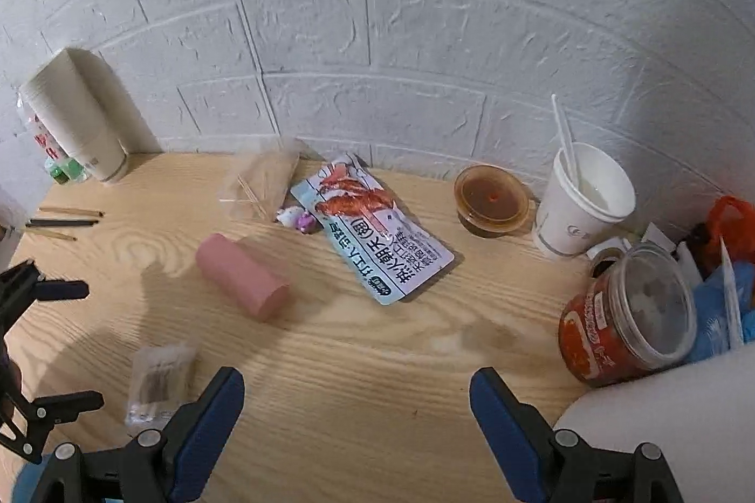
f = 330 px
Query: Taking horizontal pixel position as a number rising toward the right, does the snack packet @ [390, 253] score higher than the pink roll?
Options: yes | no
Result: yes
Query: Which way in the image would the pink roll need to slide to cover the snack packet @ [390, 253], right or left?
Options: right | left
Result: right
